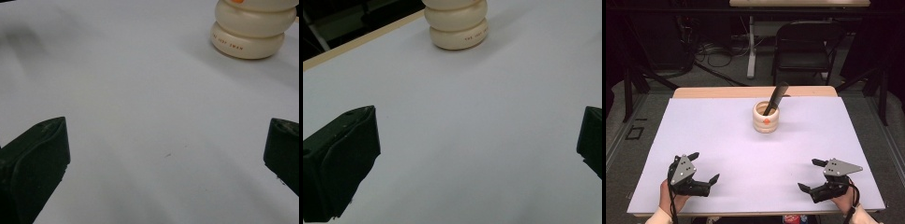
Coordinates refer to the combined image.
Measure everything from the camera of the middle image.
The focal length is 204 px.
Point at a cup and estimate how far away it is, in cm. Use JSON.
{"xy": [455, 25], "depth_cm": 30.3}
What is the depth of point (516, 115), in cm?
22.5
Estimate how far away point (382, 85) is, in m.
0.29
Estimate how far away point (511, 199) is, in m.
0.16
